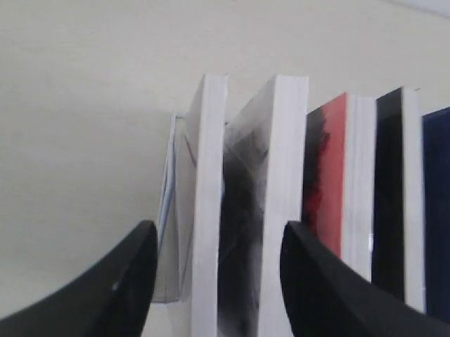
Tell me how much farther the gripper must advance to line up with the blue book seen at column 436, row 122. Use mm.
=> 90 millimetres
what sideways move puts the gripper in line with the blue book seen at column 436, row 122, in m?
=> 0.123 metres to the right
